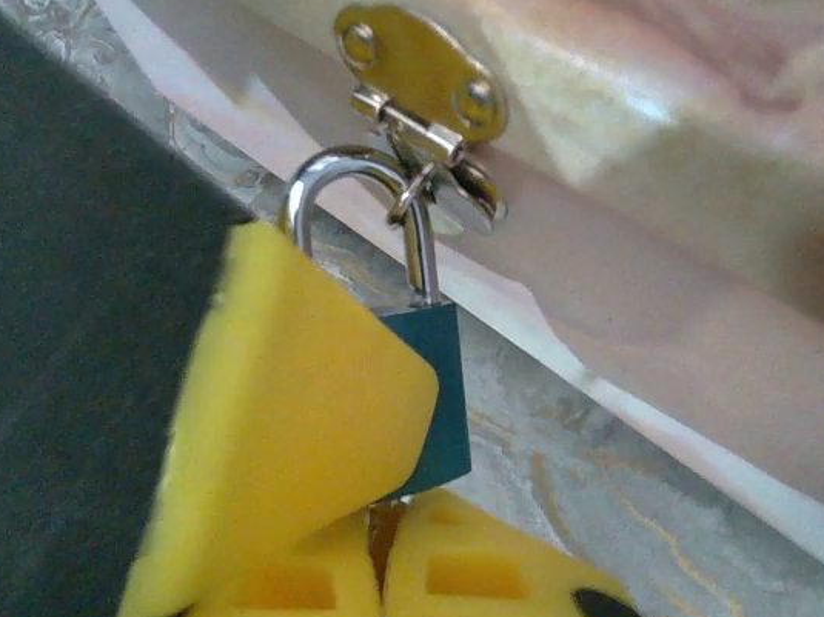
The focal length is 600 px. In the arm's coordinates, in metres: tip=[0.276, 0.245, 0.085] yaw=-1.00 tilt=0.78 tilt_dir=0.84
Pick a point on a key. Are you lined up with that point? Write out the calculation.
Key: at (378, 523)
Going straight down, the gripper lands at: (382, 523)
Gap right in the picture ~ 0.003 m
Gap up in the picture ~ 0.001 m
Picture right, in the arm's axes = (cos(yaw), sin(yaw)) = (cos(-1.00), sin(-1.00)) = (0.540, -0.841)
Picture up, in the arm's axes = (-sin(yaw), cos(yaw)) = (0.841, 0.540)
Move = gap right * picture right + gap up * picture up = 0.003 * (0.540, -0.841) + 0.001 * (0.841, 0.540) = (0.002, -0.002) m
New position = tip + move = (0.276, 0.245) + (0.002, -0.002) = (0.278, 0.243) m
Distance to move = sqrt(0.002**2 + (-0.002)**2) = 0.003 m
Lined up (within 0.02 m)? 0.003 < 0.02, so yes
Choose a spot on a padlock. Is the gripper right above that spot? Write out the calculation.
Padlock: at (444, 388)
Going straight down, the gripper lands at: (382, 523)
Gap right in the picture ~ 0.012 m
Gap up in the picture ~ 0.019 m
Picture right, in the arm's axes = (cos(yaw), sin(yaw)) = (cos(-1.00), sin(-1.00)) = (0.540, -0.841)
Picture up, in the arm's axes = (-sin(yaw), cos(yaw)) = (0.841, 0.540)
Move = gap right * picture right + gap up * picture up = 0.012 * (0.540, -0.841) + 0.019 * (0.841, 0.540) = (0.022, 0.000) m
New position = tip + move = (0.276, 0.245) + (0.022, 0.000) = (0.298, 0.245) m
Distance to move = sqrt(0.022**2 + 0.000**2) = 0.022 m
Lined up (within 0.02 m)? 0.022 >= 0.02, so no
